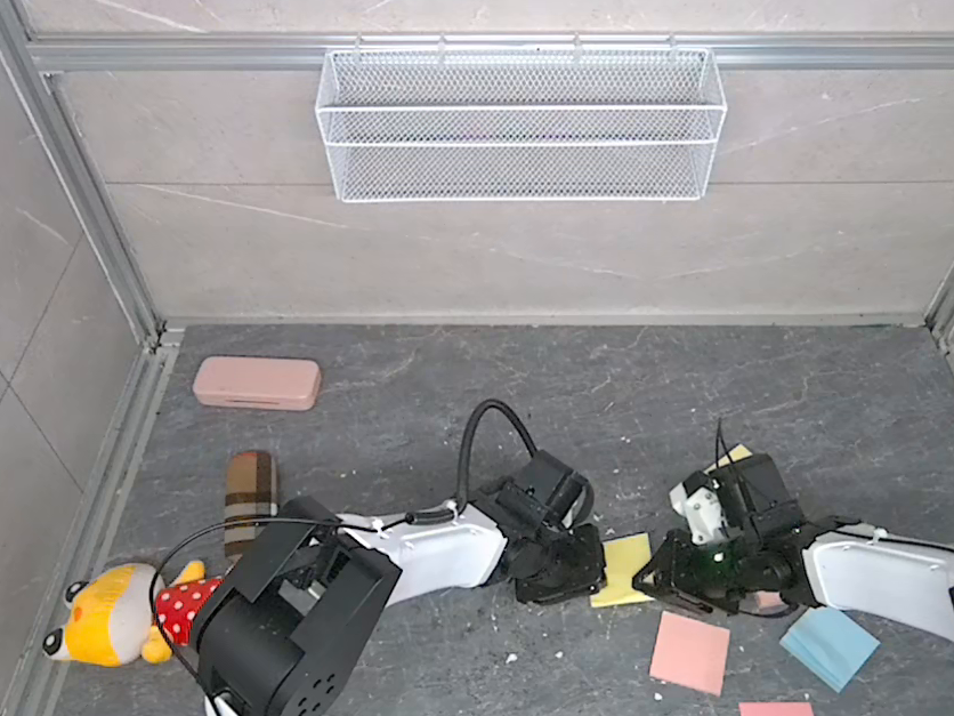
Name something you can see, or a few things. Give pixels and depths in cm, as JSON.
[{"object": "pink eraser case", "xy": [290, 384], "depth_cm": 113.2}, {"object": "white wire mesh basket", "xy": [599, 138], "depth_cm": 89.8}]
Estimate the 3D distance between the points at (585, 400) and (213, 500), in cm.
50.3
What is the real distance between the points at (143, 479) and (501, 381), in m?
0.485
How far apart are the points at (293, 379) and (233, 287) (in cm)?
19.1
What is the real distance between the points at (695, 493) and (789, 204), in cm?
45.1
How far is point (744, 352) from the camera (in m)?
1.206
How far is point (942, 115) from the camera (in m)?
1.017
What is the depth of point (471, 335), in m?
1.220
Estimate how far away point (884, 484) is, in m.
1.067
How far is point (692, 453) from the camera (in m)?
1.087
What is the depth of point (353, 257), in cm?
118.6
